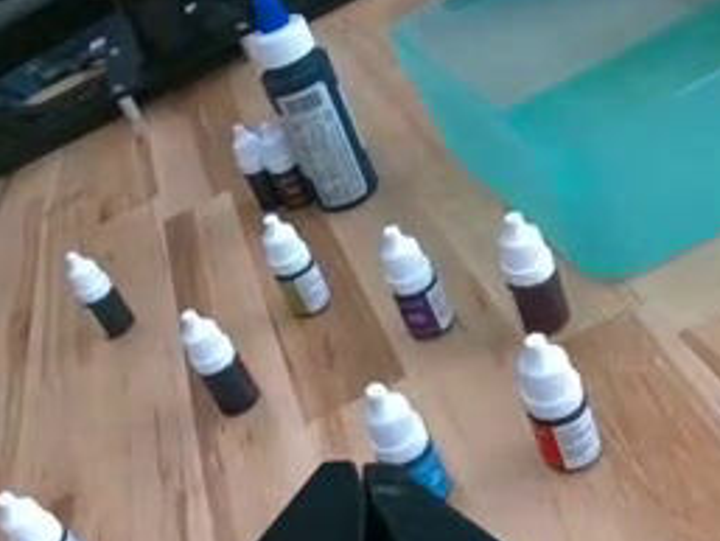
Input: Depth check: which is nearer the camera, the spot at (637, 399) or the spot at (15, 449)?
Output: The spot at (637, 399) is the nearer one.
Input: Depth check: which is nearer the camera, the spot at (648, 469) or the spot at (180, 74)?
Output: The spot at (648, 469) is the nearer one.
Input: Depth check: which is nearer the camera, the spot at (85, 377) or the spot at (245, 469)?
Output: The spot at (245, 469) is the nearer one.
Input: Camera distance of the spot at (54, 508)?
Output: About 365 mm.
